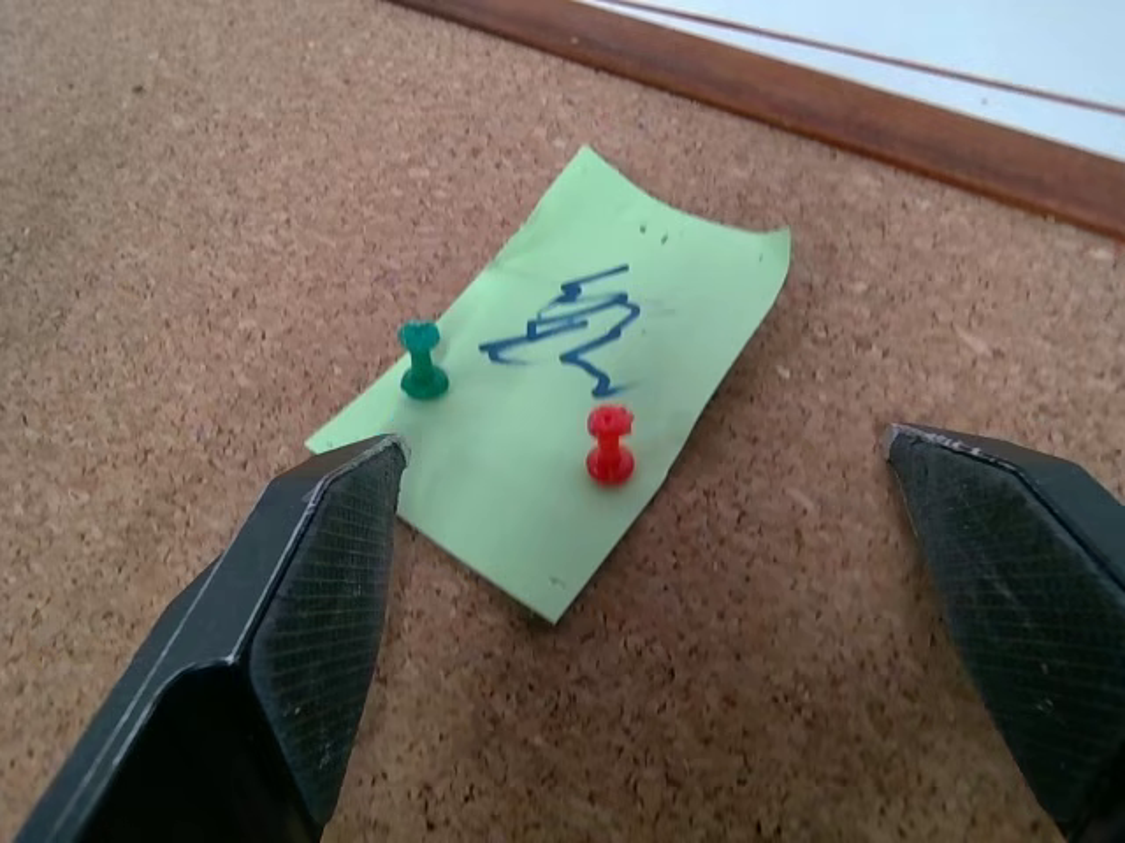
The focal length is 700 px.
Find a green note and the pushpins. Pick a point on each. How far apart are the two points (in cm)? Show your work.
Green note: pixel (558, 376), depth ≈ 11.9 cm
Pushpins: pixel (610, 439), depth ≈ 10.3 cm
Difference in the image plane ≈ 1.3 cm
Depth difference = 11.9 - 10.3 = 1.6 cm
Straight-line distance = √(difference in the image plane² + depth difference²) = √(1.3² + 1.6²) = 2.1 cm
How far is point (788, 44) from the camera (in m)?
0.16
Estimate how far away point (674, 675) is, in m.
0.10
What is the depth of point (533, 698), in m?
0.10
